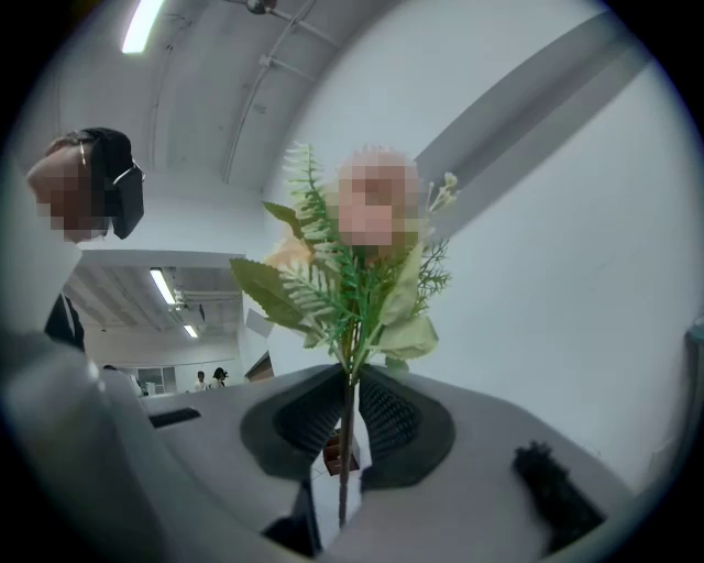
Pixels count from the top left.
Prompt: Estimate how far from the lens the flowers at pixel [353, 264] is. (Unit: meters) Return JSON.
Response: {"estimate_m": 0.103}

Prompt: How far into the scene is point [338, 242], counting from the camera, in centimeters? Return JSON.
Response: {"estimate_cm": 10.2}

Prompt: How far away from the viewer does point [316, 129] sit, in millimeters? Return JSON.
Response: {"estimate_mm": 777}

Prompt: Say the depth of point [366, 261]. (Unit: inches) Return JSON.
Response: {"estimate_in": 4.0}

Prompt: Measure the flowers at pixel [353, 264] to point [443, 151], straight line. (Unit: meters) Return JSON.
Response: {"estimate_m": 0.448}

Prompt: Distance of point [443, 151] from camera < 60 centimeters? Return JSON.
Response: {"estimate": true}

